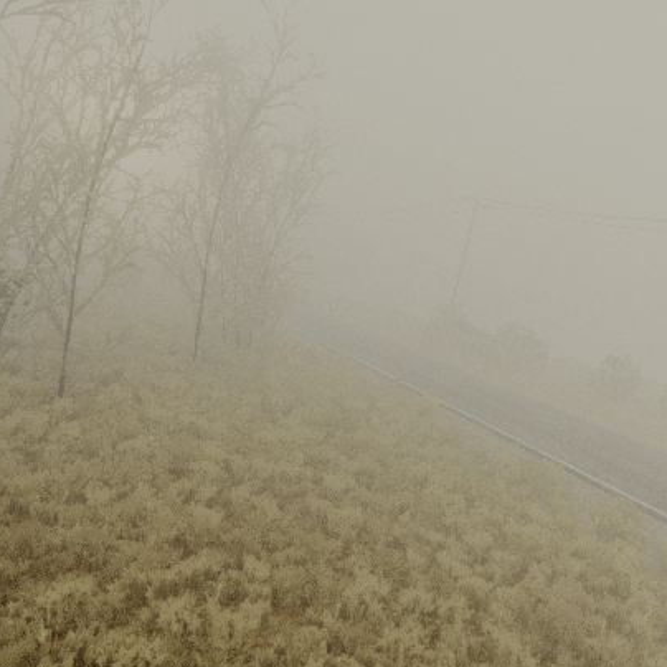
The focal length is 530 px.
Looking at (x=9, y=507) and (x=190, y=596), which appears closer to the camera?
(x=190, y=596)

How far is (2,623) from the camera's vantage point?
20.4 feet

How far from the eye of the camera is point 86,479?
973 cm

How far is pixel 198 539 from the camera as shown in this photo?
8.68 metres

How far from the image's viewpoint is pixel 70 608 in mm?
6938

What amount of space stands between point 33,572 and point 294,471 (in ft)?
15.8

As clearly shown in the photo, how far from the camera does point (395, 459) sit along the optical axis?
1451 cm

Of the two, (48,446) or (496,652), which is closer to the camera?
(496,652)

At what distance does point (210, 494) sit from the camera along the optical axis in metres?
10.1

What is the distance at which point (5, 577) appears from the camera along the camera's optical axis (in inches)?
271

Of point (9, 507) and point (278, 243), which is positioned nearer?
point (9, 507)

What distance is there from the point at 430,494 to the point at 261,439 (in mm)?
4069

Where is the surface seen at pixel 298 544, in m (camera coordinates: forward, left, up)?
(8.68, 0.51, -3.34)

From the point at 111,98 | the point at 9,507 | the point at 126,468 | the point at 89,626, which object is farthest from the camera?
the point at 111,98

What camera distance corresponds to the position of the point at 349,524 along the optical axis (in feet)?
32.1

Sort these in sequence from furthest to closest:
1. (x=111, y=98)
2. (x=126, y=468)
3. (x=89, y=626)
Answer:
(x=111, y=98) → (x=126, y=468) → (x=89, y=626)

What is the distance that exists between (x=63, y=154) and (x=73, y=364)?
6.62 meters

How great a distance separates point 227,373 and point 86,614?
40.4 ft

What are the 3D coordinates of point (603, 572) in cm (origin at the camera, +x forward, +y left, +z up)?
(975, -510, -448)

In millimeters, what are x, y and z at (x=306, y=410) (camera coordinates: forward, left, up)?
(16030, 726, -2279)

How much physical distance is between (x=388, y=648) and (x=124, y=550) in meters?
3.85

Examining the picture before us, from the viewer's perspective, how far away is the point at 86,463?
10297 mm

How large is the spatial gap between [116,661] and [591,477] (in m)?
13.3
